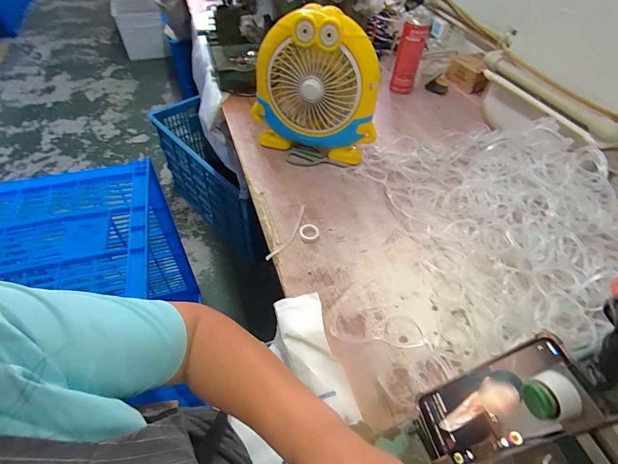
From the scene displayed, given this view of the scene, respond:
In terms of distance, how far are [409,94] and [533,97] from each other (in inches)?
12.41

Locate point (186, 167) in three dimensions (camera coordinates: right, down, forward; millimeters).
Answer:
(-526, -278, 1453)

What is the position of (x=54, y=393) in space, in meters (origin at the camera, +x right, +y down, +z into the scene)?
(-0.152, 0.096, 0.202)

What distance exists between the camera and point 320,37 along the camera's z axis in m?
0.586

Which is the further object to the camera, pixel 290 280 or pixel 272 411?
pixel 290 280

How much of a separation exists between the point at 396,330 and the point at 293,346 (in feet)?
0.507

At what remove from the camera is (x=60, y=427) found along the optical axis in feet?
0.665

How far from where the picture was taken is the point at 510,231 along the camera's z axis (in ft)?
1.802

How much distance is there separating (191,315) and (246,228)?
1003 millimetres

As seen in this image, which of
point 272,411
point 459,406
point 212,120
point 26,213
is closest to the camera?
point 272,411

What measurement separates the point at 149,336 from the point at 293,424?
5.62 inches

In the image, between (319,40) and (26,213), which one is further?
(26,213)

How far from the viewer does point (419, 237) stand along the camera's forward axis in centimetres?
61.6

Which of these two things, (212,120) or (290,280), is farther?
(212,120)

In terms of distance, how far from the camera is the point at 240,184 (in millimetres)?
1111

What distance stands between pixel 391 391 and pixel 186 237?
1.287 meters

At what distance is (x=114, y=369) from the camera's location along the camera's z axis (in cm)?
26.3

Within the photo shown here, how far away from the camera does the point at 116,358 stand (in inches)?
10.45

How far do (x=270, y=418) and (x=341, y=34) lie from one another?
60.6cm

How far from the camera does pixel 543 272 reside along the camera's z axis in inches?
20.22

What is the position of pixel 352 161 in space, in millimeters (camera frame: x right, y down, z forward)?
(97, -156, 751)

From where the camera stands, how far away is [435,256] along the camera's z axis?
59.0cm

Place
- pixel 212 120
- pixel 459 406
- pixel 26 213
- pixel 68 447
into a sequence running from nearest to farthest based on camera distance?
pixel 68 447 → pixel 459 406 → pixel 26 213 → pixel 212 120
